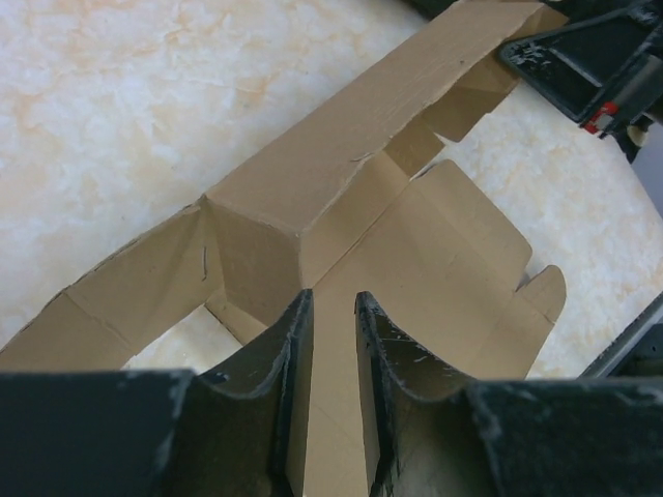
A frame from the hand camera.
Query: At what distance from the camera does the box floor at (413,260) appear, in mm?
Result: The camera sees the box floor at (413,260) at a depth of 431 mm.
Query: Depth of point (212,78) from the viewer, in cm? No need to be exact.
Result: Point (212,78) appears at a camera distance of 40 cm.
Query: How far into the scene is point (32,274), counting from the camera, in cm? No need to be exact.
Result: Seen from the camera, point (32,274) lies at a depth of 30 cm.
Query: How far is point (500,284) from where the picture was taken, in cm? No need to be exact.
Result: In this image, the depth of point (500,284) is roughly 47 cm.
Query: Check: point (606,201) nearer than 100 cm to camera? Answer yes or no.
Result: yes
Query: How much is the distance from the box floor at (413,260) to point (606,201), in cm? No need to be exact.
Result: As the crow flies, the box floor at (413,260) to point (606,201) is 37 cm.
